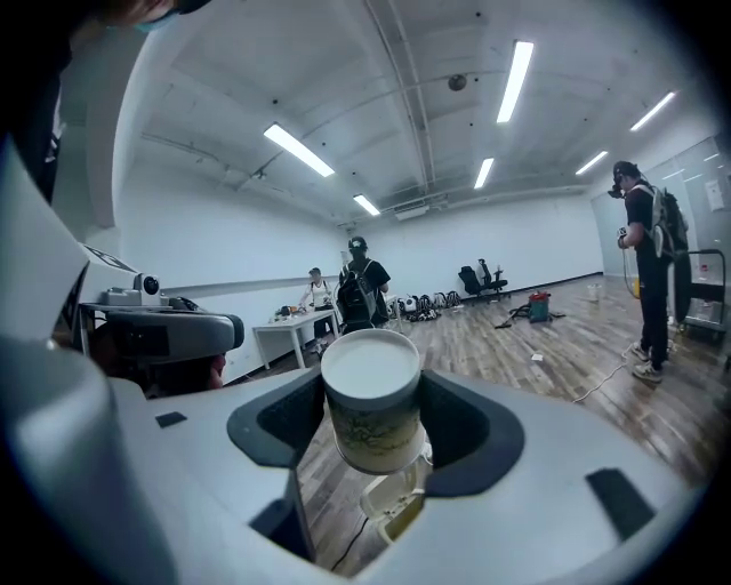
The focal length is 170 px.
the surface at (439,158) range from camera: 10.6 ft
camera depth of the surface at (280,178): 9.1 ft
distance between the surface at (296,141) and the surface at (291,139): 0.2 ft
